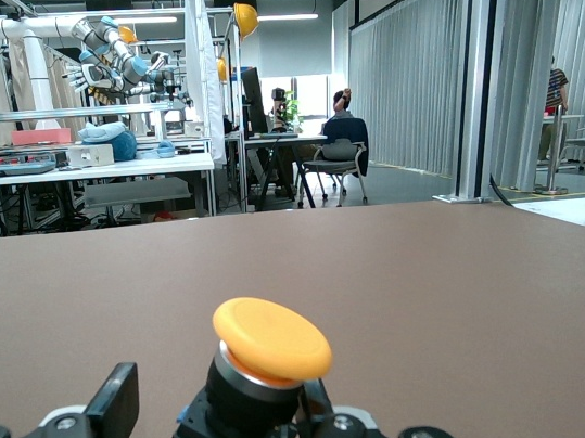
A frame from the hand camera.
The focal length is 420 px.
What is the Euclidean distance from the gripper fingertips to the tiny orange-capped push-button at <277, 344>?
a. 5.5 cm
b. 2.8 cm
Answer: a
